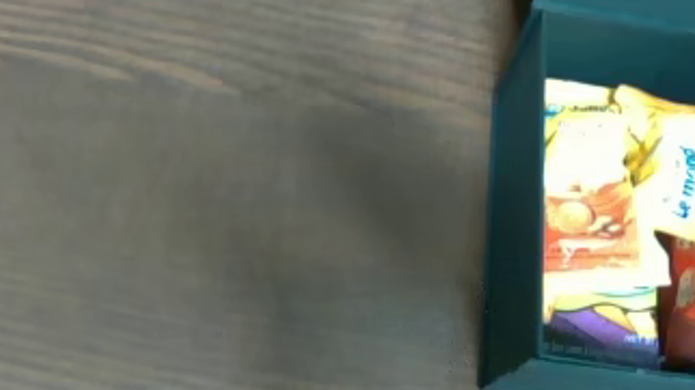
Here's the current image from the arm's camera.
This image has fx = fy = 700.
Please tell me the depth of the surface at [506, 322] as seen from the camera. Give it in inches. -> 12.8
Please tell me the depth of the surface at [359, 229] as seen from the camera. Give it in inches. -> 14.9
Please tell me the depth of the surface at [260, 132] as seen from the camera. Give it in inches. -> 15.7
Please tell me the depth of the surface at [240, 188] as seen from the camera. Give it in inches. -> 15.1
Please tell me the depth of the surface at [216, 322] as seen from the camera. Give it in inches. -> 13.9
